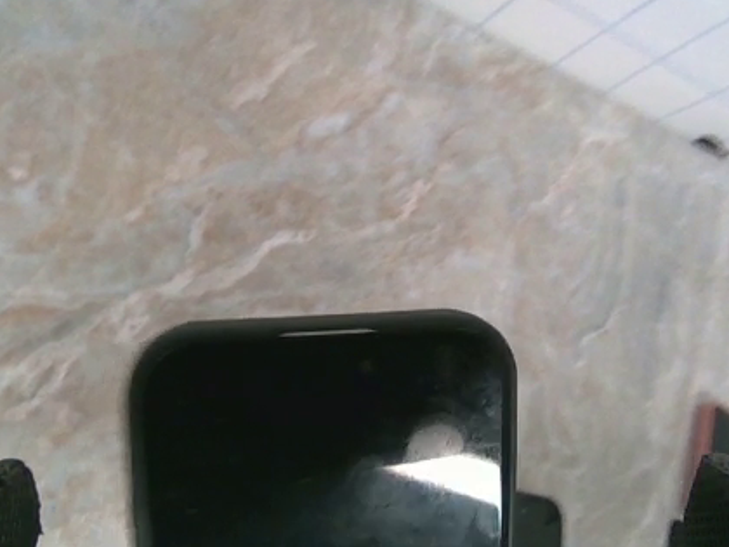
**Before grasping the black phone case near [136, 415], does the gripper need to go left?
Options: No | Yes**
Yes

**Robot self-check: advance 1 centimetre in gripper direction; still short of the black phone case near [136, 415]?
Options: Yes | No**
Yes

